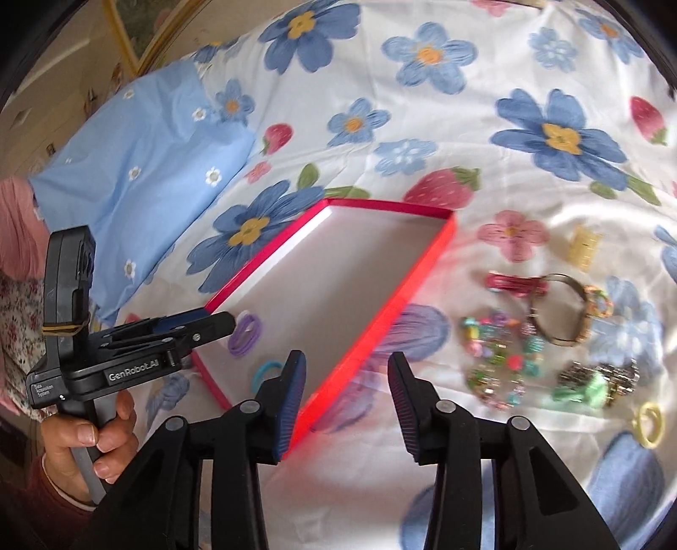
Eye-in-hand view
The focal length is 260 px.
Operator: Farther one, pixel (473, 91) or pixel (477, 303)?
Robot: pixel (473, 91)
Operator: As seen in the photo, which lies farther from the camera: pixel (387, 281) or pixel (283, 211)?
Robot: pixel (283, 211)
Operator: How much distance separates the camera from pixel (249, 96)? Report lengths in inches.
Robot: 21.5 inches
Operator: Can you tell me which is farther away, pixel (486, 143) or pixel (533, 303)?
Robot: pixel (486, 143)
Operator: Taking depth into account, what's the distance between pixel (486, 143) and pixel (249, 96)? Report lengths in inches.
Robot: 24.3 inches
